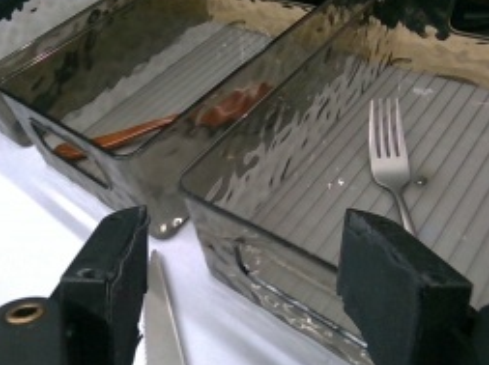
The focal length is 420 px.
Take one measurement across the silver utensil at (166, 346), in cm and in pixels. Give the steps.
Real size ≈ 2.0 cm
Edges: (145, 351), (180, 343)
Size in the image = sqrt((180 - 145)^2 + (351 - 343)^2) = 36 px
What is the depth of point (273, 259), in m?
0.18
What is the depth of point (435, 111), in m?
0.30
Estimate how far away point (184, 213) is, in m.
0.28
